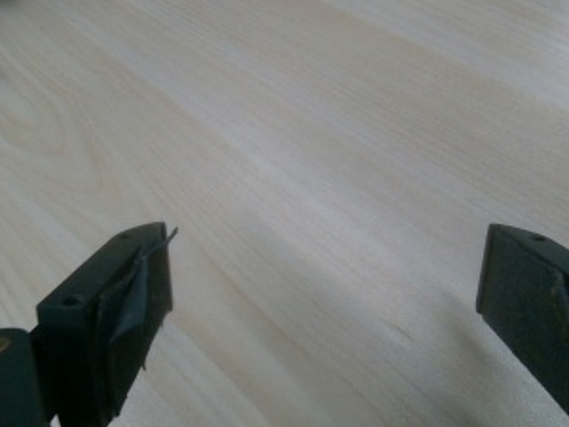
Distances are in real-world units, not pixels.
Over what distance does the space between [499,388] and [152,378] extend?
0.098 m

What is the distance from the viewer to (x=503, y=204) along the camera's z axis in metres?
0.129

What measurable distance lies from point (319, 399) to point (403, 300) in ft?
0.121

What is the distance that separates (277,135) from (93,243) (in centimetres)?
7.9

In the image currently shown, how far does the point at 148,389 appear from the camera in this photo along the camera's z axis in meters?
0.124

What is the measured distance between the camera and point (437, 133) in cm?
14.4

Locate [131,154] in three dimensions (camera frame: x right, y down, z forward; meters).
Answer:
(-0.062, -0.024, 0.166)

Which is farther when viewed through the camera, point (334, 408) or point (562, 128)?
point (562, 128)

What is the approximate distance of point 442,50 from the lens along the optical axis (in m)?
0.160

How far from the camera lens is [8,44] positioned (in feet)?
0.706

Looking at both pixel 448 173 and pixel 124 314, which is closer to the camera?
pixel 124 314

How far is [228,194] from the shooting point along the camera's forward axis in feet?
0.490

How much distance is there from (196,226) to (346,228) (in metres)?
0.052

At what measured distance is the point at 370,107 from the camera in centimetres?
15.5

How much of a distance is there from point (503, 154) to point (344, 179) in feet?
0.174

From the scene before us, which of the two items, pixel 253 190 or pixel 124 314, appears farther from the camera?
pixel 253 190

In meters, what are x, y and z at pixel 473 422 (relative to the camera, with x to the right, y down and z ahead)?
(0.049, 0.054, 0.105)

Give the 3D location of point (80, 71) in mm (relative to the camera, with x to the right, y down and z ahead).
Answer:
(-97, -68, 195)

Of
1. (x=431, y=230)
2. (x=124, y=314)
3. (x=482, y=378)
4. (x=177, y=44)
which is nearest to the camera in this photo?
(x=124, y=314)

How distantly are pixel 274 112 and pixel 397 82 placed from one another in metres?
0.049

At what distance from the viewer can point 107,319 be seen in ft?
0.219

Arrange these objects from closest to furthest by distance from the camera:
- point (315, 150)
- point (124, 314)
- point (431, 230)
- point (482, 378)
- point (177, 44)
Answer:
point (124, 314)
point (482, 378)
point (431, 230)
point (315, 150)
point (177, 44)

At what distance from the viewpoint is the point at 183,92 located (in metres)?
0.177
